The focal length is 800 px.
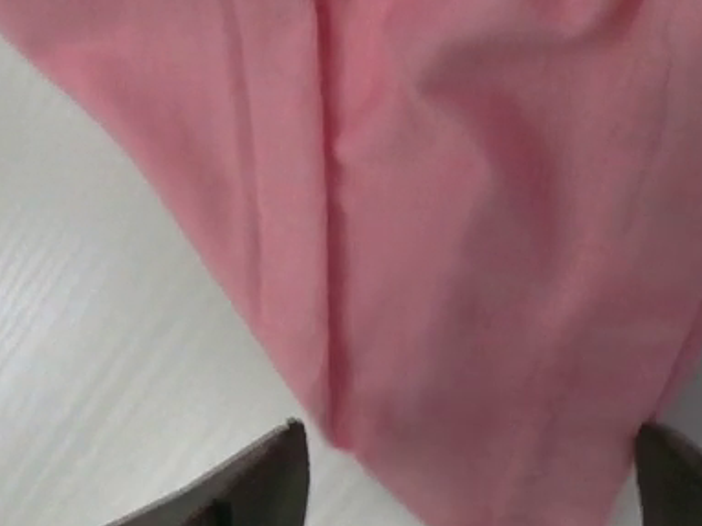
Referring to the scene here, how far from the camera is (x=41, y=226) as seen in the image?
172 mm

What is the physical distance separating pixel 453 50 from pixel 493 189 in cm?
2.1

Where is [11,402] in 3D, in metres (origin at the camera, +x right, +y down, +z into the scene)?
(-0.075, 0.032, 0.192)

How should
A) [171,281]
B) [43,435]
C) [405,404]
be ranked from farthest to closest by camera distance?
[43,435]
[171,281]
[405,404]

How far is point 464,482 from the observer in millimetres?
148

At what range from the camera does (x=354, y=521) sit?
0.172m

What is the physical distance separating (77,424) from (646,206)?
0.134m

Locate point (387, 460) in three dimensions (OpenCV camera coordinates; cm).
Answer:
(0.7, 3.8, 15.1)

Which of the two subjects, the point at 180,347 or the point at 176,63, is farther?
the point at 180,347

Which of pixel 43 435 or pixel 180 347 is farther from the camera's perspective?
pixel 43 435

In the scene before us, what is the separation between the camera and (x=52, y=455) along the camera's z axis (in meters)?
0.194

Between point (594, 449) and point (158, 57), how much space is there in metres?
0.100

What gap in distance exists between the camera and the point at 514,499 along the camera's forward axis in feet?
0.477

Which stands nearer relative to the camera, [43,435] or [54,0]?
[54,0]

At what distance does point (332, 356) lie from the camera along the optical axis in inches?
5.79

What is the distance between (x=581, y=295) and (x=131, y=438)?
0.109 meters

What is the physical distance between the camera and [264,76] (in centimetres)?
13.4

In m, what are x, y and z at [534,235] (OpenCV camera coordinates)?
(0.030, -0.005, 0.126)

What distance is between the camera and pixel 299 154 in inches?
5.33

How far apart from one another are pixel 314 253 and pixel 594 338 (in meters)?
0.050

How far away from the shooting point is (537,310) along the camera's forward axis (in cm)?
13.1

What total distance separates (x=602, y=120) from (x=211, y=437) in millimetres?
107

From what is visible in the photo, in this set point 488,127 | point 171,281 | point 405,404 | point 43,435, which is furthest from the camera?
point 43,435
